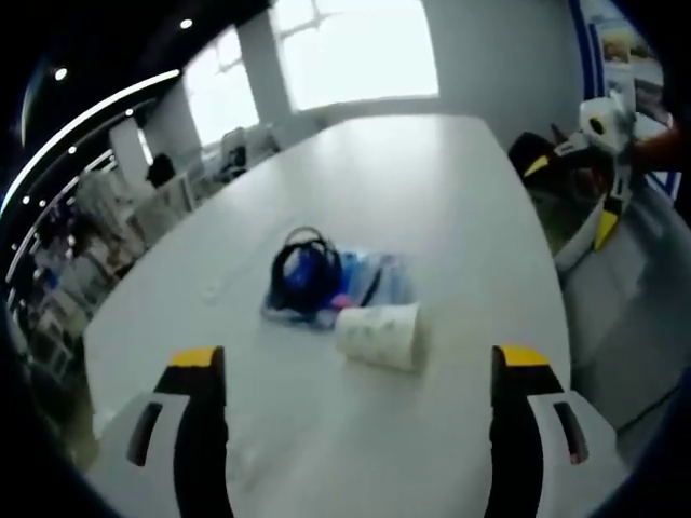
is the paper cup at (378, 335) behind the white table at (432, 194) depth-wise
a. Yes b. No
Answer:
b. No
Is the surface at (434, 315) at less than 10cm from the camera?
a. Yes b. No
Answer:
b. No
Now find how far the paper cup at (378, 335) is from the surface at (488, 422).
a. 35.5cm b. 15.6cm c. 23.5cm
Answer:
b. 15.6cm
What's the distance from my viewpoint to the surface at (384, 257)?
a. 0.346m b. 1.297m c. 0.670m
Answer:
a. 0.346m
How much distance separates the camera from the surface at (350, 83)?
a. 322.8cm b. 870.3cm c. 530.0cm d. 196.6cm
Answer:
d. 196.6cm
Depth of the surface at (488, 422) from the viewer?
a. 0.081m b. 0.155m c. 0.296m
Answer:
b. 0.155m
